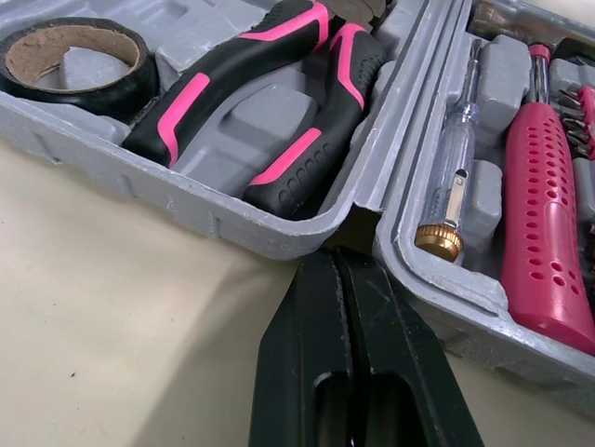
Operator: Quick one: depth of the open tool case at (219, 223)? I need it in centimetres. Answer in JSON.
Robot: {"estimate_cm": 8.5}
Operator: am i right that the pink-handled screwdriver at (548, 213) is further from camera than the spot at (354, 281)
Answer in JSON.
Robot: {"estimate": true}
Operator: For the log: distance between the pliers at (316, 129) and the tape roll at (130, 88)? I need it in centimetres. Answer in JSON.
Robot: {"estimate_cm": 5.4}
Operator: From the camera, how far is the tape roll at (130, 88)? I need it in centimetres. Answer in JSON.
Robot: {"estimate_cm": 10.1}
